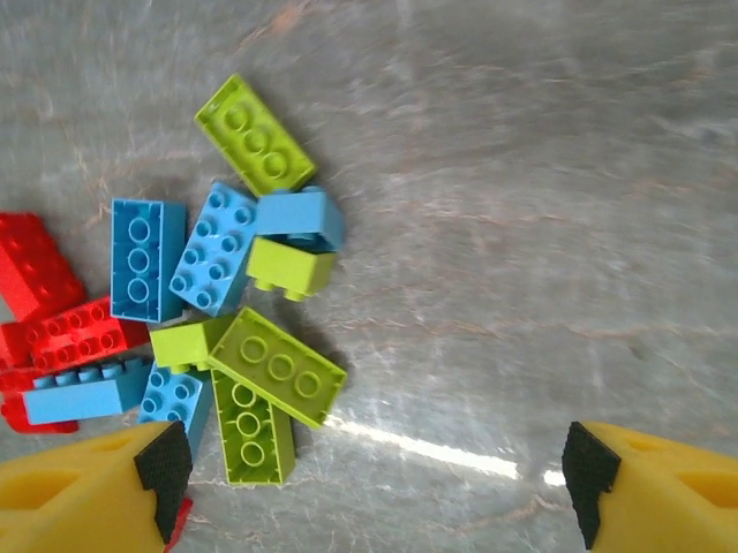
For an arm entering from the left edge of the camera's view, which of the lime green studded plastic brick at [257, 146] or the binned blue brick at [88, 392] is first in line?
The binned blue brick.

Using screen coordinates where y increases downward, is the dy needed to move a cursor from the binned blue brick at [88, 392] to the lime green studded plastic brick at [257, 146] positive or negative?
Negative.

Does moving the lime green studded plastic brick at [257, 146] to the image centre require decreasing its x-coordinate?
No.

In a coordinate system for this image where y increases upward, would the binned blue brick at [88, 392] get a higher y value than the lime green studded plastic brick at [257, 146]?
No.

